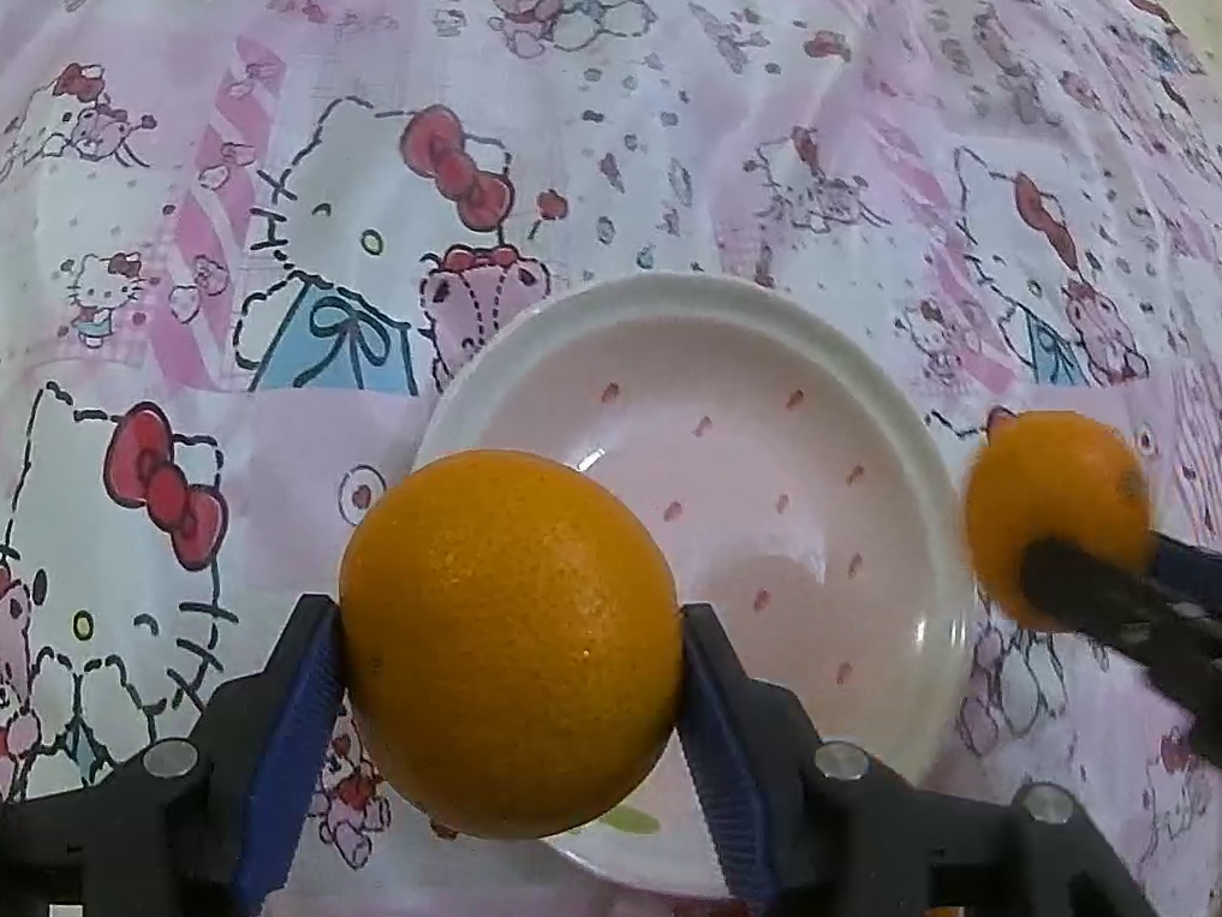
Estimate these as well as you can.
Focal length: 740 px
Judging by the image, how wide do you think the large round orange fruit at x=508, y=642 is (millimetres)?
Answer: 49 millimeters.
